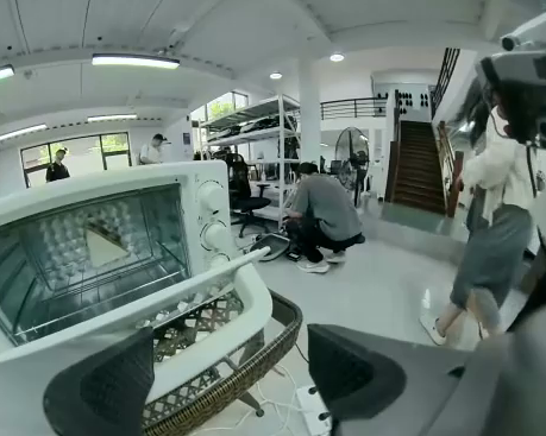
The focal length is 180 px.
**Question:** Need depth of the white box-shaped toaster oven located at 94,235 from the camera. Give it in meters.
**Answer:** 0.24

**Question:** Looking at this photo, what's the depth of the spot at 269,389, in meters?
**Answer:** 0.58

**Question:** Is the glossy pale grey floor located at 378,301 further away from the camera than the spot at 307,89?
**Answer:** No

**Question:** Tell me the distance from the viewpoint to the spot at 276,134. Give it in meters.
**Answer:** 2.75

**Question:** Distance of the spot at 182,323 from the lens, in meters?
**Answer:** 0.26

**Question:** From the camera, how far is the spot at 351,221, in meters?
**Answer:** 1.56

